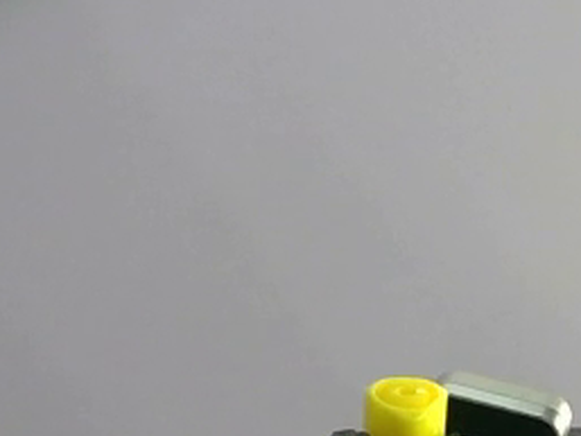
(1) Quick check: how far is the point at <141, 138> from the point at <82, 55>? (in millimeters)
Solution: Approx. 81 mm.
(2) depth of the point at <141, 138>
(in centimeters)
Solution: Approx. 77.8 cm.
